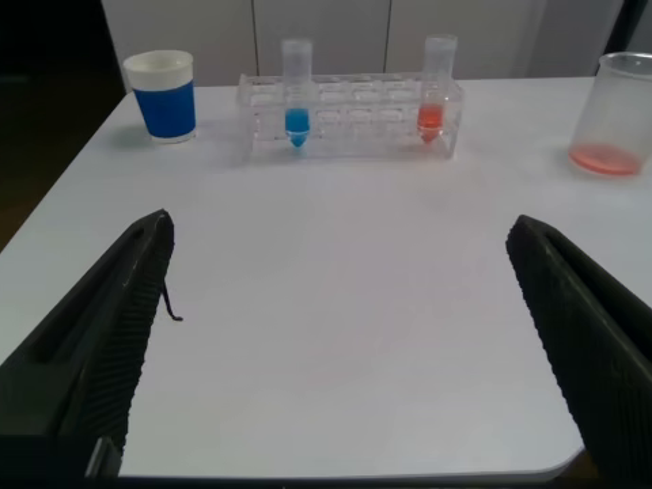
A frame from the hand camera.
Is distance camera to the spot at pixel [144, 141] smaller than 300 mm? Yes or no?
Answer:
No
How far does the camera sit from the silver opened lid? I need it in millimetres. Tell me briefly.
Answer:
I can't answer that: there isn't a silver opened lid in the photo.
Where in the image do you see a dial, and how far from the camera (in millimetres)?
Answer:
I'd need a view that shows the dial, and this one doesn't.
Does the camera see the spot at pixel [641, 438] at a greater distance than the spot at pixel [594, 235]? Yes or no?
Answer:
No
